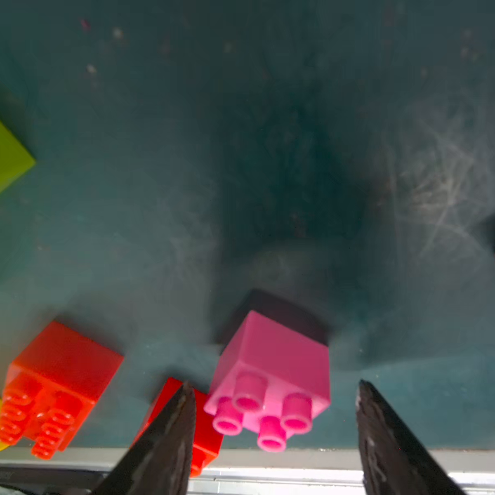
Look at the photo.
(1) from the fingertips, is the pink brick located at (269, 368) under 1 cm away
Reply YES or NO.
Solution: NO
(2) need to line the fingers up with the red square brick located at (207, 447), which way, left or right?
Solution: Going by the photo, left.
